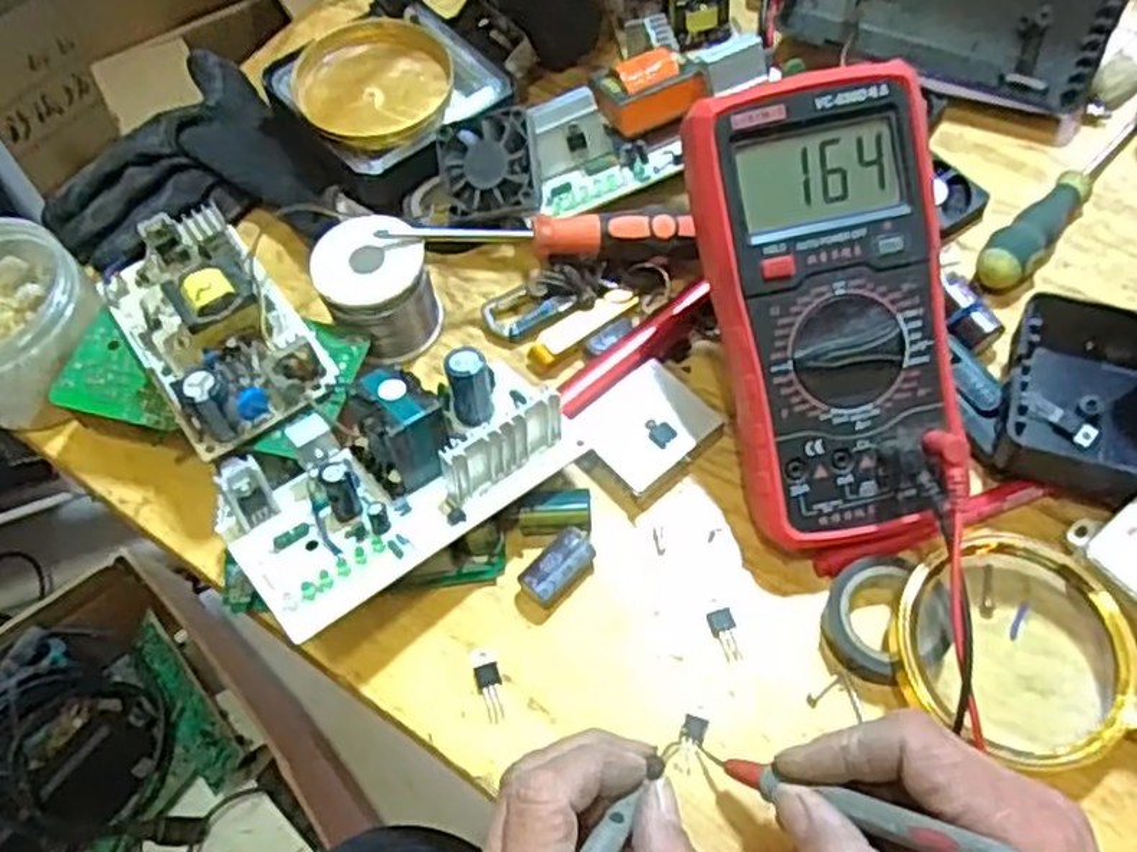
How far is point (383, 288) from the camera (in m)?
0.439
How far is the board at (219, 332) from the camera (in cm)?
43.3
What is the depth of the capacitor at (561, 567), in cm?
40.5
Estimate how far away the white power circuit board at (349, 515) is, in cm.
39.2
